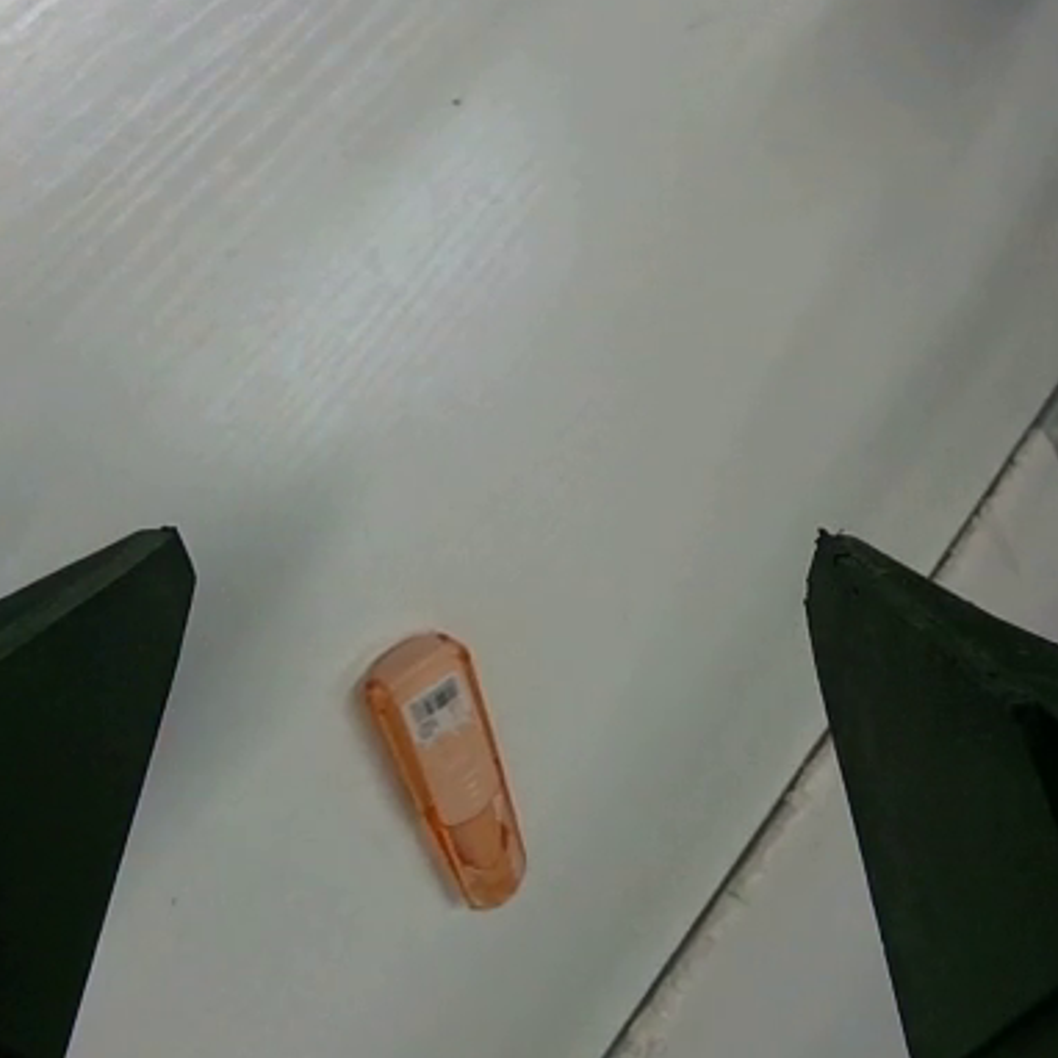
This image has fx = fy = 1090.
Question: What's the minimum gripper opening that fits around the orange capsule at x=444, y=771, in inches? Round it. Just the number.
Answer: 1

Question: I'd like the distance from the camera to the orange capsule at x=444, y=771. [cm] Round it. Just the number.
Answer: 27

